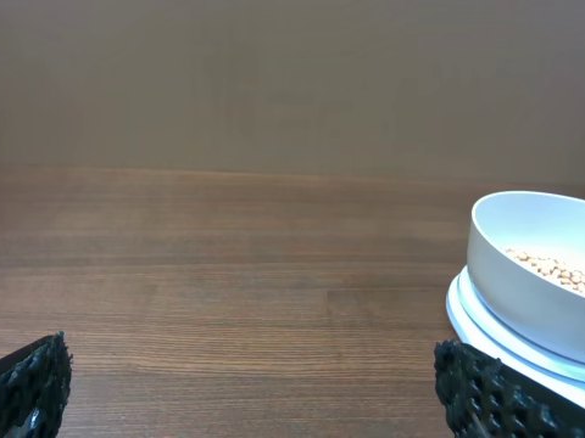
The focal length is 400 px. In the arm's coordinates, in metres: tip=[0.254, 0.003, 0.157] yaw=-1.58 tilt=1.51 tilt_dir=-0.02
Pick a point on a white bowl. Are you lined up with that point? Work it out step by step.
White bowl: pixel (567, 229)
Where the gripper would land if lowered vertically: below the picture
Offset right in the picture ~ 0.278 m
Offset up in the picture ~ 0.235 m
Picture right, in the arm's axes = (cos(yaw), sin(yaw)) = (cos(-1.58), sin(-1.58)) = (-0.009, -1.000)
Picture up, in the arm's axes = (-sin(yaw), cos(yaw)) = (1.000, -0.009)
Move = offset right * picture right + offset up * picture up = 0.278 * (-0.009, -1.000) + 0.235 * (1.000, -0.009) = (0.232, -0.280) m
New position = tip + move = (0.254, 0.003) + (0.232, -0.280) = (0.486, -0.277) m
Length of the move = sqrt(0.232**2 + (-0.280)**2) = 0.364 m
Lined up (within 0.02 m)? 0.364 >= 0.02, so no
